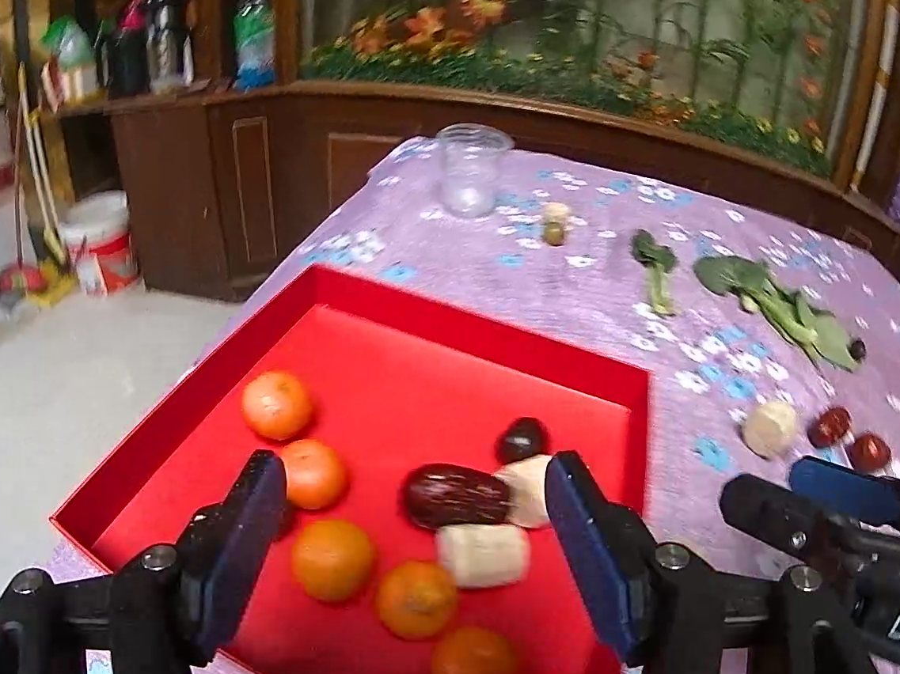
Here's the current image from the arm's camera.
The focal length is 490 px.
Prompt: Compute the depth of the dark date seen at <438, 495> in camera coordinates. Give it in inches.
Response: Somewhere near 7.8 inches.

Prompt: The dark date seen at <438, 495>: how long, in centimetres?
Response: I'd say 4.8 centimetres.

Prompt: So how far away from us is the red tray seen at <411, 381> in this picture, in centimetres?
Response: Close to 29.3 centimetres.

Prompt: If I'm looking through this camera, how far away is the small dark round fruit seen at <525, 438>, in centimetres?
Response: I'd estimate 23.9 centimetres.

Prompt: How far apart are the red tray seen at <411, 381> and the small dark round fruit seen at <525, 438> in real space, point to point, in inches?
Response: Roughly 3.3 inches.

